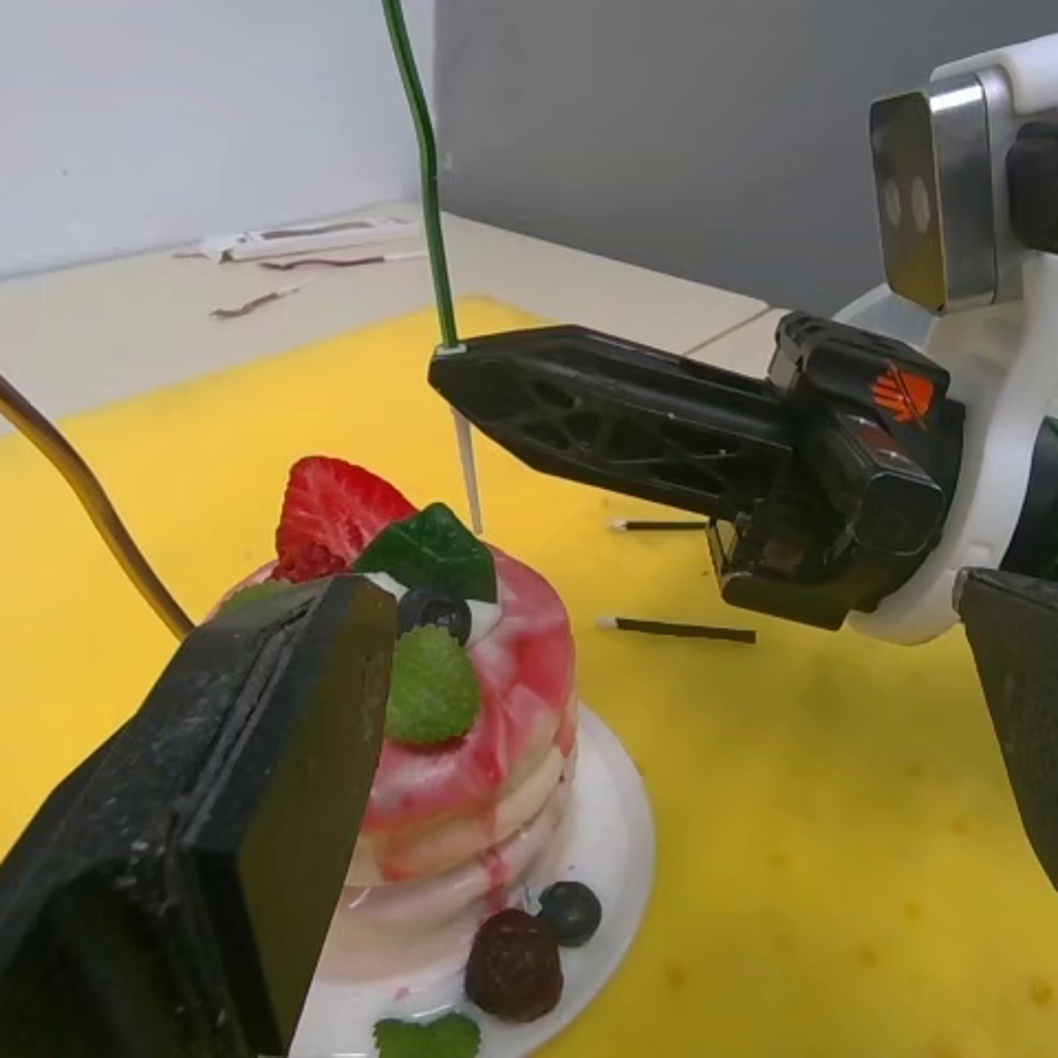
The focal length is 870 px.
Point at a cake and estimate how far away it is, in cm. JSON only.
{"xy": [466, 810], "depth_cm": 15.4}
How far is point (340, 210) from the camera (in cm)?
77.7
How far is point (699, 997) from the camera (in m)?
0.185
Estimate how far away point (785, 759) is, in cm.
24.3
